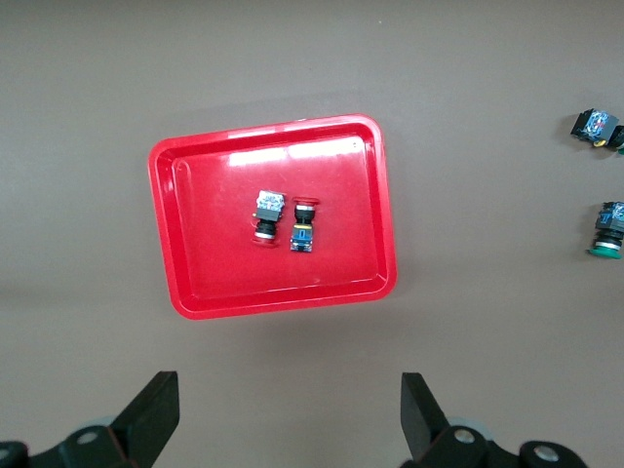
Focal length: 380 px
width of the red tray? No need to be exact. Don't use digits.
Three hundred thirty-two millimetres
distance camera the red tray
No need to be exact. Don't use digits.
Five hundred seventy-five millimetres
From where this photo was taken, how far away is the red buttons? No need to be exact. Don't use digits.
Five hundred thirty-seven millimetres
In the actual world, the red tray at pixel x=195, y=253 is how far from the red buttons at pixel x=267, y=217? No need to be exact. Don't use digits.
One hundred thirty-two millimetres
